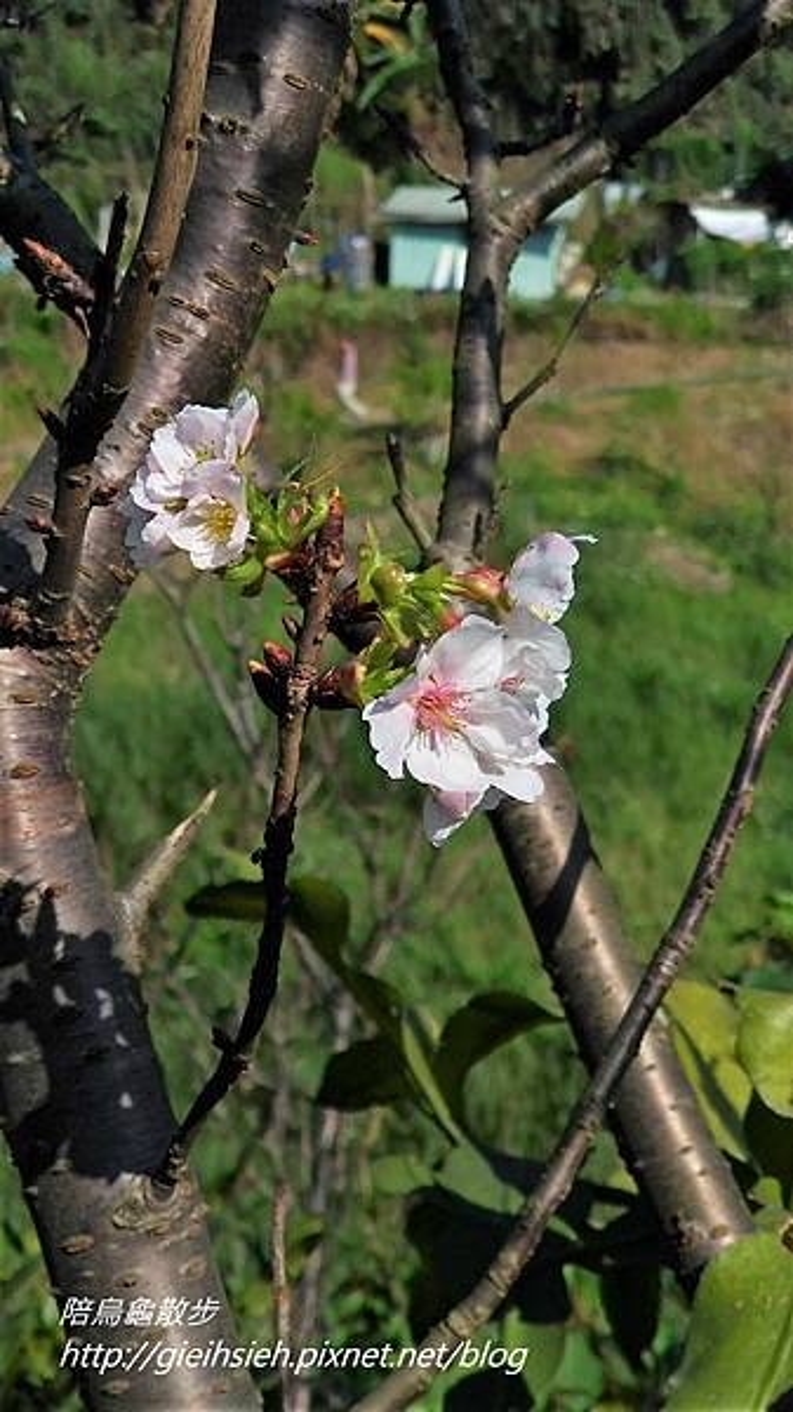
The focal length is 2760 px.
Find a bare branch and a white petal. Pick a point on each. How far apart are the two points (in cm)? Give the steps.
Bare branch: at (274, 848), depth ~ 49.5 cm
White petal: at (544, 577), depth ~ 52.5 cm
Difference across the image ~ 7.1 cm
Depth difference = 52.5 - 49.5 = 3.0 cm
Straight-line distance = sqrt(difference across the image**2 + depth difference**2) = sqrt(7.1**2 + 3.0**2) = 7.7 cm
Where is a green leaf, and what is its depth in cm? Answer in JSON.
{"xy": [469, 1255], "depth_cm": 71.0}
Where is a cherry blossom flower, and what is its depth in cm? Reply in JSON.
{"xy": [483, 693], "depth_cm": 50.8}
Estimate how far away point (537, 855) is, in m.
0.685
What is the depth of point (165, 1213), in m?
0.570
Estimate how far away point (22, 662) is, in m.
0.587
